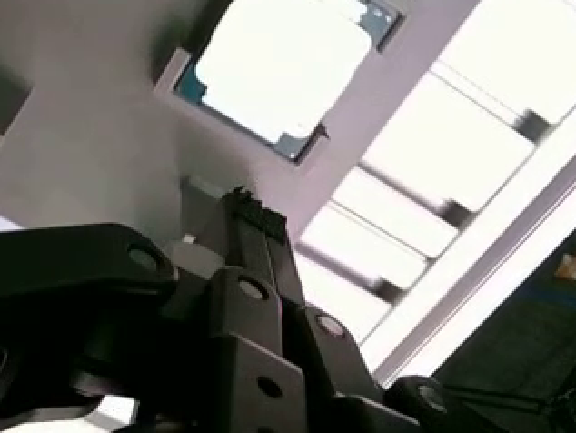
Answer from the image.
Query: What's the difference between how far pixel (513, 319) is and how far pixel (24, 202) is from the camera in m? Roughly is fine.
Result: roughly 1.07 metres
Query: What's the difference between how far pixel (286, 204) is and how far pixel (157, 2) is from the camera in m? Roughly is fine.
Result: roughly 0.04 metres
Query: how far pixel (286, 204) from pixel (502, 15)
In m, please. Roughly is fine.
Result: roughly 0.09 metres
